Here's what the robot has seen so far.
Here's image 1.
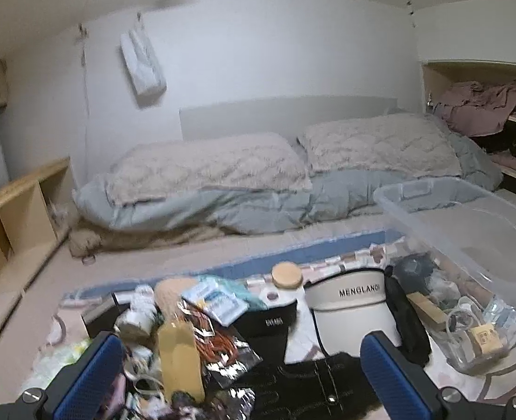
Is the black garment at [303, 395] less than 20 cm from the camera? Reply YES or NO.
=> NO
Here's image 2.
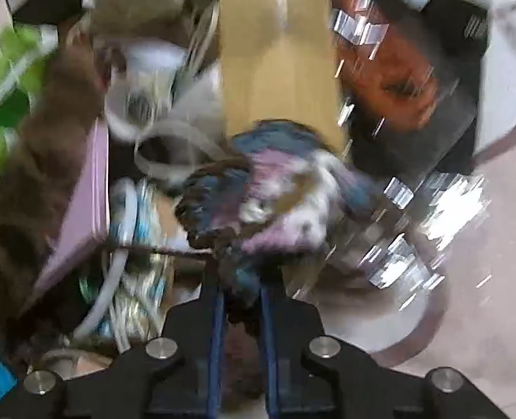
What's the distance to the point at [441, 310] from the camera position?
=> 19.6 cm
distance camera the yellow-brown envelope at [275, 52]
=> 16.9 cm
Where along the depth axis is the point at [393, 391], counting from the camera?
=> 7.5 cm
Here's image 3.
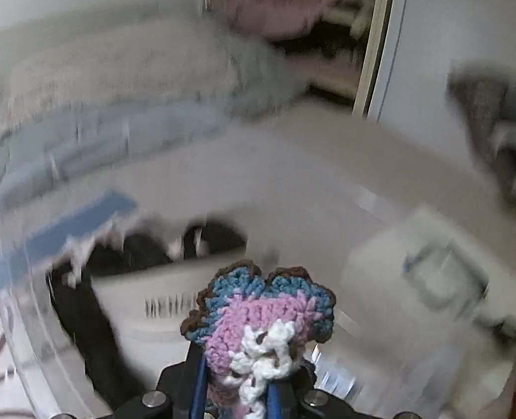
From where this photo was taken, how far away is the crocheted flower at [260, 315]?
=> 9.8 cm
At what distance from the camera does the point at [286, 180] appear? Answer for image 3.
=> 65.4 cm
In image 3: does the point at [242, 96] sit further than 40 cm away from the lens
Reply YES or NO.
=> YES
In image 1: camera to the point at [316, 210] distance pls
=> 90.7 cm
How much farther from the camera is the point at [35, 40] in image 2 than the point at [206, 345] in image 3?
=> 6.9 cm
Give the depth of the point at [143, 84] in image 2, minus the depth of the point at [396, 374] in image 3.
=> -11.6 cm
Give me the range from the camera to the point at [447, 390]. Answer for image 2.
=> 7.0 cm
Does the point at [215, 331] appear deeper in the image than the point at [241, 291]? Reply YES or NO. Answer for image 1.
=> NO
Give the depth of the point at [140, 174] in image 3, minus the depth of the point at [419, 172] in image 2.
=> 42.6 cm
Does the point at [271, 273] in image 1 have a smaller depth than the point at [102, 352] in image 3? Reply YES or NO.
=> NO
